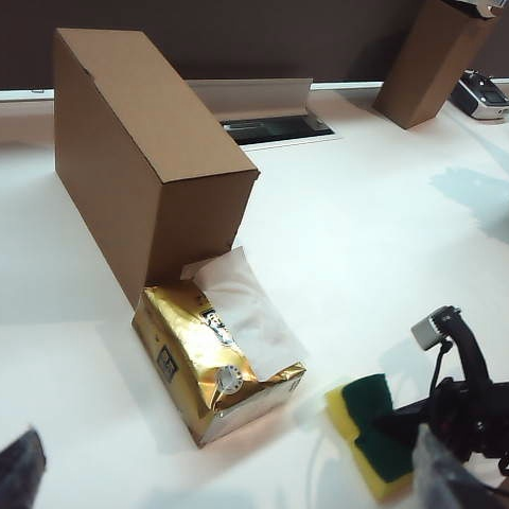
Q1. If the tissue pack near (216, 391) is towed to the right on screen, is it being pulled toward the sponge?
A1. yes

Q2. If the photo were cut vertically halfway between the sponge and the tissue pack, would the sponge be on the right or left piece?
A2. right

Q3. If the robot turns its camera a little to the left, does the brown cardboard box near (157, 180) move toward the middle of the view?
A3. yes

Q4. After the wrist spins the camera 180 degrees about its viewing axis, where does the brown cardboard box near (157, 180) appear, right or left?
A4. right

